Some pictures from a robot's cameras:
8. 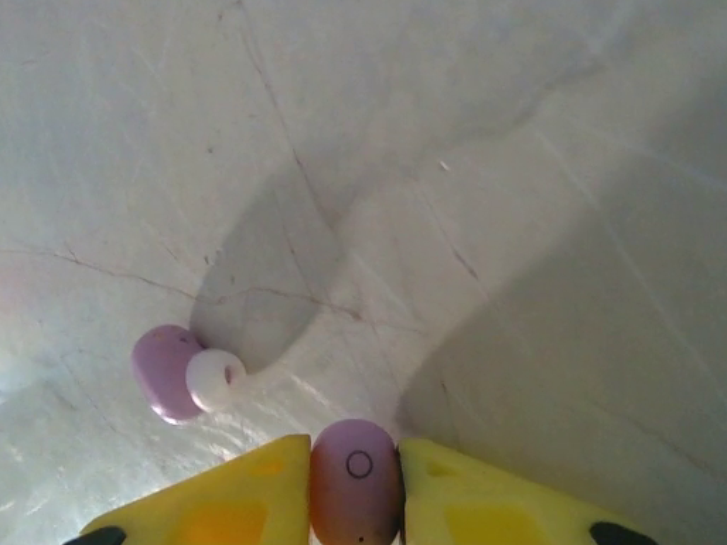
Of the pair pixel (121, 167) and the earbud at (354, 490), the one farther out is pixel (121, 167).
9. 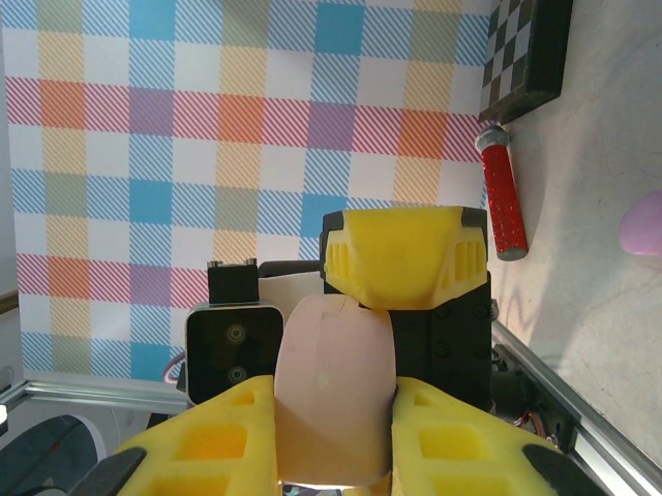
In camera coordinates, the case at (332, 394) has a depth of 8.4 centimetres.
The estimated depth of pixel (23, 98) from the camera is 78.6 centimetres.
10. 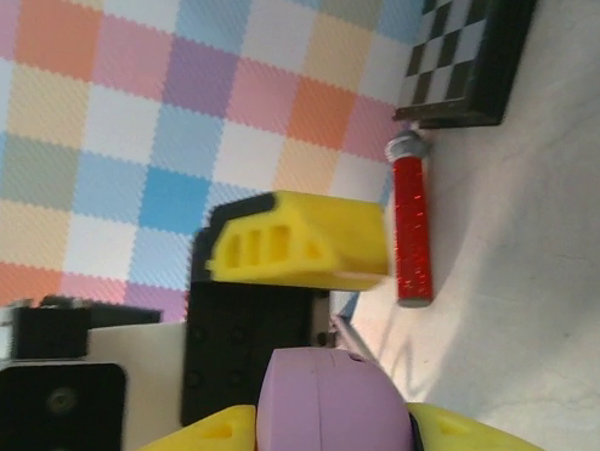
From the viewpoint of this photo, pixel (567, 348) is 34.8 centimetres away.
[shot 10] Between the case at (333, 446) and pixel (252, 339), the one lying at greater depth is pixel (252, 339).
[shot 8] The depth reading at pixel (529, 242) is 7.6 centimetres.
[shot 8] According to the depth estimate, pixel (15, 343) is 19.3 centimetres from the camera.
